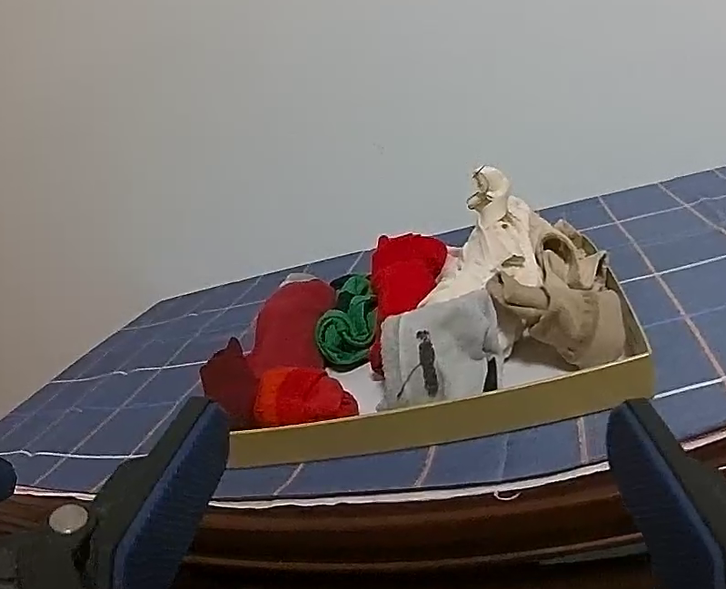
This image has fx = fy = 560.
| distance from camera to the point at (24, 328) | 116.6 cm. |
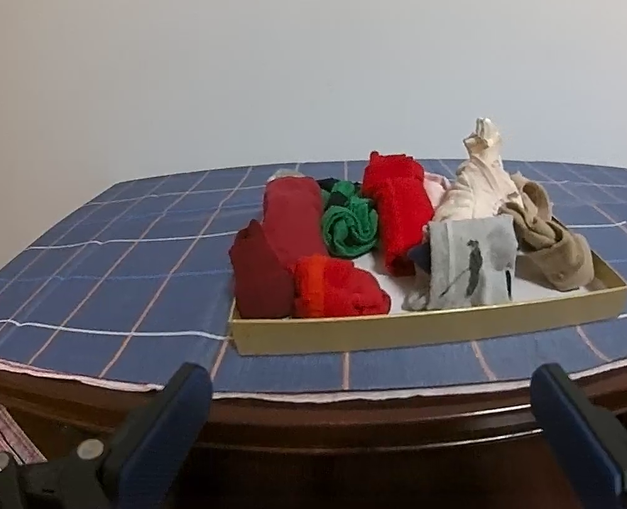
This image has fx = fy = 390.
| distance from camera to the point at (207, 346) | 27.4 cm. |
